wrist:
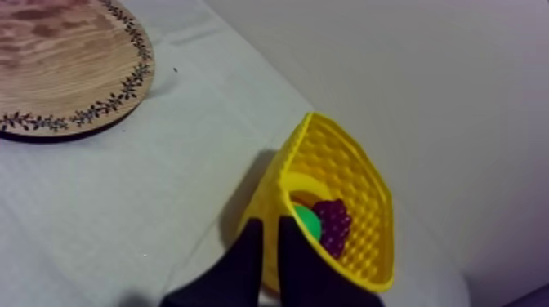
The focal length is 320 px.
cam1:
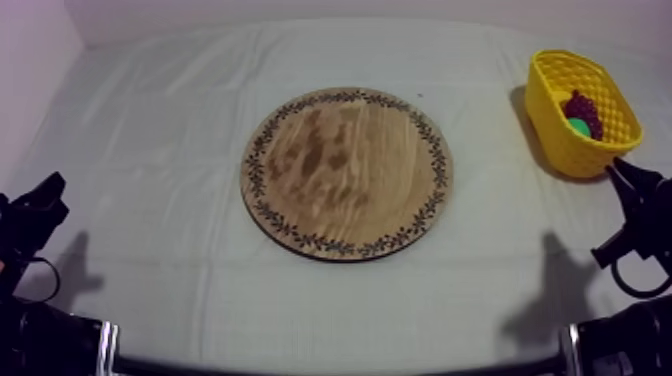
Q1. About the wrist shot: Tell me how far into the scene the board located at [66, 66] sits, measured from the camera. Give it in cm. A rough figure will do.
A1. 28 cm

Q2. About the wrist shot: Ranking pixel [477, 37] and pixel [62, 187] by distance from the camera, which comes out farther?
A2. pixel [477, 37]

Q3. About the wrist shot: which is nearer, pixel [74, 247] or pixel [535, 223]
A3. pixel [74, 247]

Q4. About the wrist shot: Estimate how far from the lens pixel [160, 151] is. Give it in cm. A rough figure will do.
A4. 33 cm

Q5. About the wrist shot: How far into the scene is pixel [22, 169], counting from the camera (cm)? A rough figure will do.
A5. 20 cm

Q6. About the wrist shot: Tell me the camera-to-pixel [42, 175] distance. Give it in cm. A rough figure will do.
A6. 21 cm

